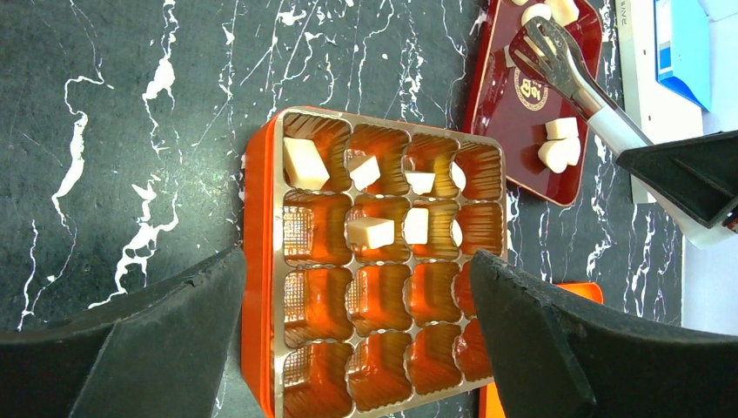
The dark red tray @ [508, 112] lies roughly 298 mm from the fingertips.
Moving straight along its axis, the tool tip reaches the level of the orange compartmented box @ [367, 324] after 20 mm.
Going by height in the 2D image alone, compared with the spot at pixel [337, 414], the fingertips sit higher.
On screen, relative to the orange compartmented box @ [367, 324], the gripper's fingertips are higher.
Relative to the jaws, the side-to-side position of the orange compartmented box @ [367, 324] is 6 mm right.
